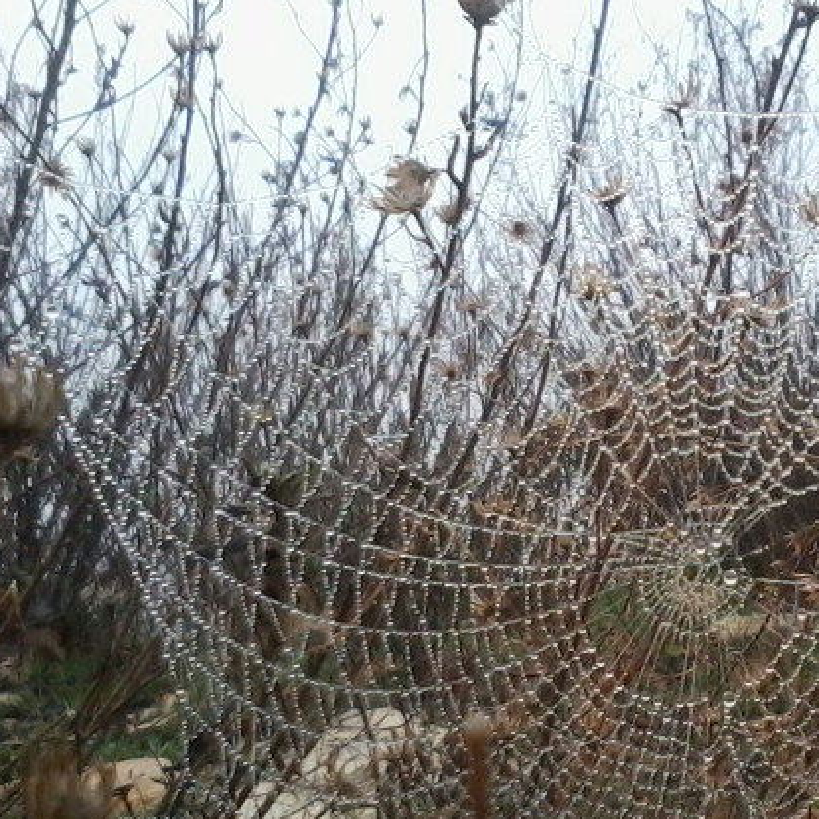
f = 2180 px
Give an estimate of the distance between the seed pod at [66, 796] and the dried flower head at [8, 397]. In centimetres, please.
7.3 cm
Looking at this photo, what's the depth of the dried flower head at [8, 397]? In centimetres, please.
39.2 cm
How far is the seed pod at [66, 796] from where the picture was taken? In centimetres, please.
37.5 cm
